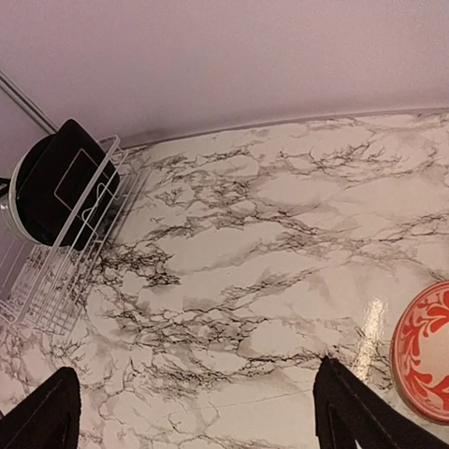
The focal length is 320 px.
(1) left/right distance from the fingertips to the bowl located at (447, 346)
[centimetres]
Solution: Right 22.8 cm.
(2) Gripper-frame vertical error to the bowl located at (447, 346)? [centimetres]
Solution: Down 10.3 cm.
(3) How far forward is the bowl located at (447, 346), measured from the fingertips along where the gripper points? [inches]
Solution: Approx. 3.0 in.
